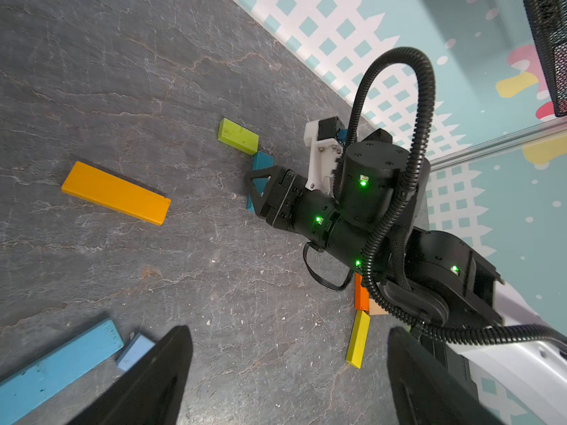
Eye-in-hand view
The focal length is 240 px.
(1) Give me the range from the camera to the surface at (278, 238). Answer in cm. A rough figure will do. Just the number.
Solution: 38
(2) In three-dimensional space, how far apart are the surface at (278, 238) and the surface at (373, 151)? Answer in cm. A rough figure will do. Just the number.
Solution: 22
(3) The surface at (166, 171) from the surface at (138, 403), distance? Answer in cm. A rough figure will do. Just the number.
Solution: 27
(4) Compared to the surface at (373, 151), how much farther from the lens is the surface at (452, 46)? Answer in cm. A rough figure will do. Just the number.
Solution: 30
